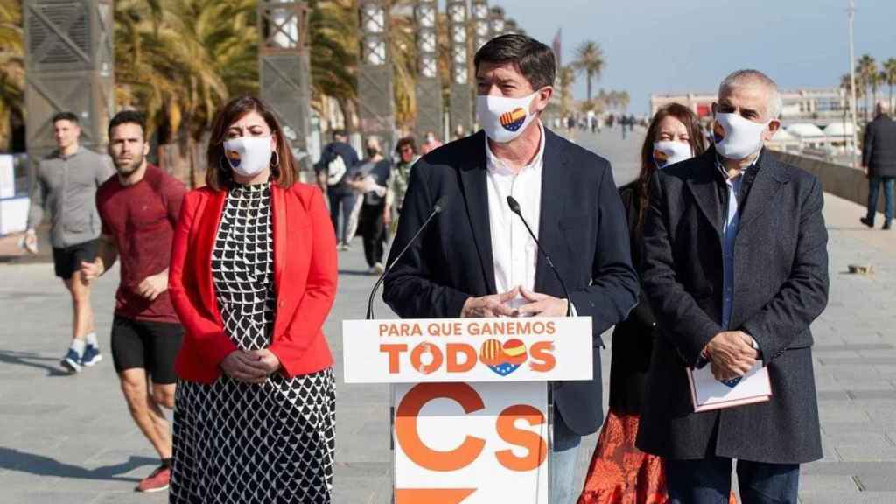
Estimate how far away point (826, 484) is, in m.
6.555
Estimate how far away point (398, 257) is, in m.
3.934
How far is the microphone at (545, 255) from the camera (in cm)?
373.0
